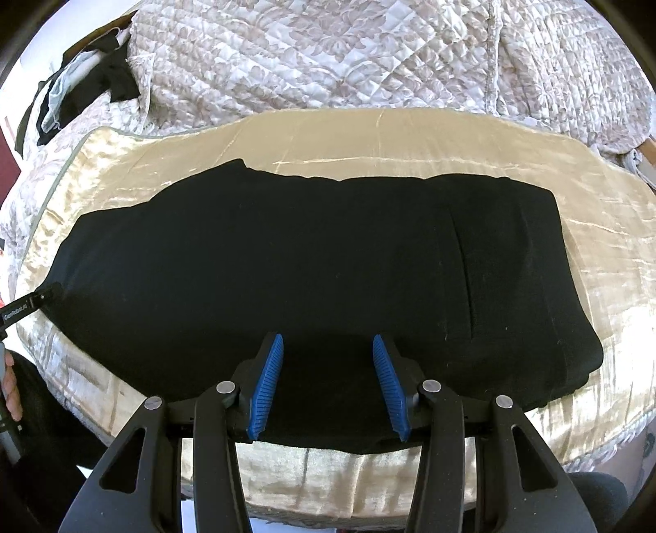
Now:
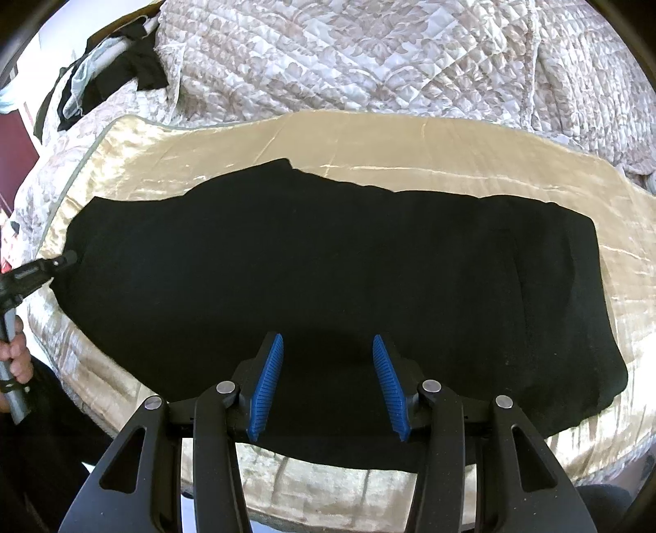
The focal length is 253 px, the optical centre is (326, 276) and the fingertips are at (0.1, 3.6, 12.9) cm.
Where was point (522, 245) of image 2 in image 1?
[466, 220]
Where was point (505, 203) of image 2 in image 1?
[448, 180]
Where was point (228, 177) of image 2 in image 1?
[190, 180]
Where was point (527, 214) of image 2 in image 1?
[473, 189]
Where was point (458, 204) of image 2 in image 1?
[402, 186]
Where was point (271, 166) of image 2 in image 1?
[226, 167]
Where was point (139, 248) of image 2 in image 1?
[112, 252]
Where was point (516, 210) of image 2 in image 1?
[460, 186]
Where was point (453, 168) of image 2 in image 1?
[403, 154]
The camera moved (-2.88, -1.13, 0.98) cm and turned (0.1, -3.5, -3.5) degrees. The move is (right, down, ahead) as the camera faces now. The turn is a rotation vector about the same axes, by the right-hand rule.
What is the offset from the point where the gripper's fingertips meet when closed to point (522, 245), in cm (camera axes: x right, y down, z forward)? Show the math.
In image 1: (466, 220)
Lens distortion: too large to triangulate
Depth ~ 13.8 cm
Right of the camera ~ 13.8 cm
Down from the camera ~ -2.1 cm
From the fingertips = (right, down, depth) - fingertips = (13.8, -2.1, 13.8) - (0.1, 3.6, 12.9) = (13.7, -5.7, 0.9) cm
If I closed now, would that point be between the fingertips? no
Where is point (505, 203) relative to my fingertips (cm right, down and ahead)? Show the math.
In image 1: (448, 180)
Lens distortion: too large to triangulate
Depth ~ 16.1 cm
Right of the camera ~ 14.6 cm
Down from the camera ~ -5.9 cm
From the fingertips = (right, down, depth) - fingertips = (14.6, -5.9, 16.1) - (0.1, 3.6, 12.9) = (14.5, -9.5, 3.2) cm
If I closed now, would that point be between the fingertips? no
